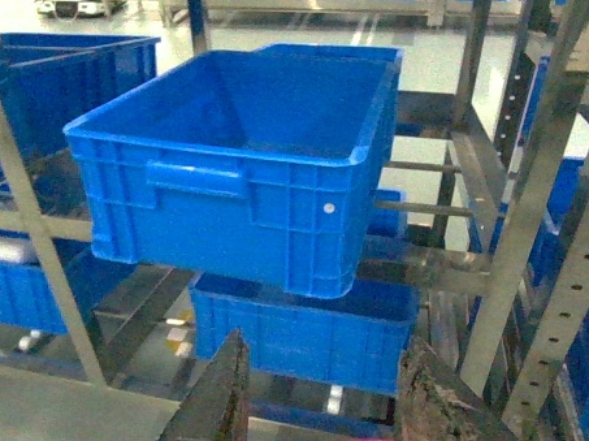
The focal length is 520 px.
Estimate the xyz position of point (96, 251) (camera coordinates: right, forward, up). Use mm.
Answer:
(-245, 637, -39)

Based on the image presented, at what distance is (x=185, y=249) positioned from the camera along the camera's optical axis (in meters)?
0.597

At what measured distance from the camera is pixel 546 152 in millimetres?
558

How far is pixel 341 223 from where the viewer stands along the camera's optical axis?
0.532 m

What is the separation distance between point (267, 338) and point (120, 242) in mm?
466

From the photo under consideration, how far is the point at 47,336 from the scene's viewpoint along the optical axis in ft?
3.920

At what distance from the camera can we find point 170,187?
0.529 meters

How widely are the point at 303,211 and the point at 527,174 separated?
0.256 meters

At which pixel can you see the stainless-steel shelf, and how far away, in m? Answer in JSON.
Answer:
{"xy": [9, 167], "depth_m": 0.708}

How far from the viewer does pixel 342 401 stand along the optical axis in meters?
1.092

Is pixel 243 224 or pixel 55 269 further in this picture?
pixel 55 269

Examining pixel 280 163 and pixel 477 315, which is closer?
pixel 280 163

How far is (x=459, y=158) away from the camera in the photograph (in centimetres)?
102.7

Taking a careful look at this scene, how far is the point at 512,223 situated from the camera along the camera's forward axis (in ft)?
2.019

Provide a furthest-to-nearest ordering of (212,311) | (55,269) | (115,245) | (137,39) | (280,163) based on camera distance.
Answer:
(137,39)
(212,311)
(55,269)
(115,245)
(280,163)

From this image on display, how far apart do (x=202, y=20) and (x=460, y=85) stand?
64.9 cm

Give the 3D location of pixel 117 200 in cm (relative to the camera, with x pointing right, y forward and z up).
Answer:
(-19.9, 58.1, 2.2)

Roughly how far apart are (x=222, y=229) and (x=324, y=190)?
0.416ft
